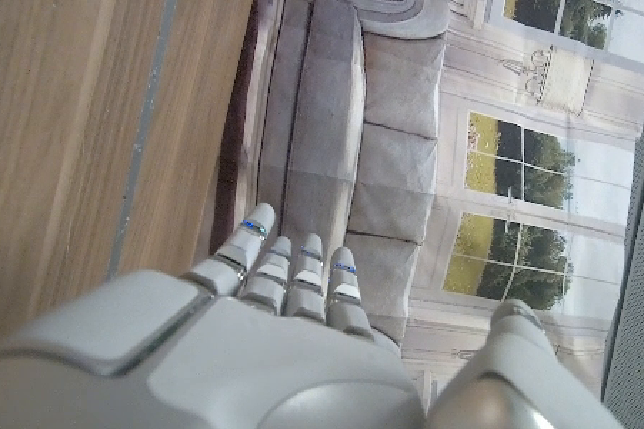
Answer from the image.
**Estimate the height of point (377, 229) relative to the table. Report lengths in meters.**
0.298

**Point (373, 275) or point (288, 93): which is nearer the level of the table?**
point (288, 93)

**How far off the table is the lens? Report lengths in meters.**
0.156

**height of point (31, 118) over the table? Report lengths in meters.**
0.000

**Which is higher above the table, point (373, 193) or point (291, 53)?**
point (373, 193)

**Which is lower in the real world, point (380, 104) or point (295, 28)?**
point (295, 28)

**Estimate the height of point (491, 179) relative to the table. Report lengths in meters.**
0.494

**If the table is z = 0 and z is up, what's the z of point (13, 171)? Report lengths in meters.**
0.000

